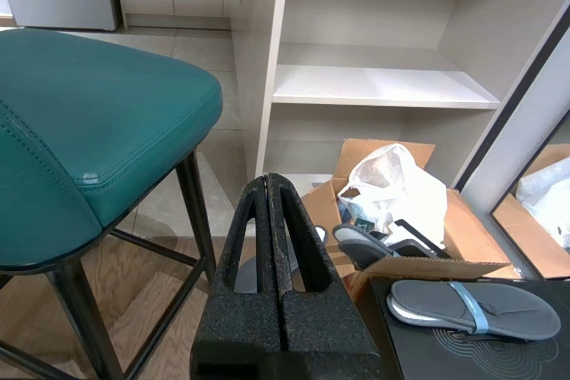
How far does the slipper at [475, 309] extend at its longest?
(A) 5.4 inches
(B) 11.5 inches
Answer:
B
